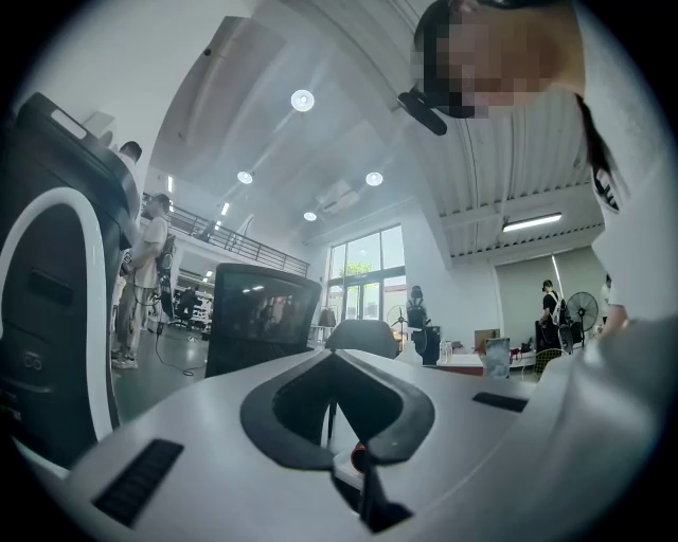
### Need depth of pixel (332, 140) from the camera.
134.5 inches

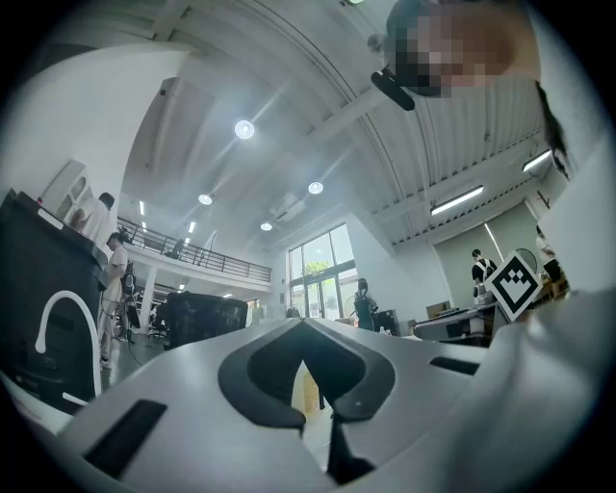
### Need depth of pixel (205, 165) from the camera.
147.7 inches

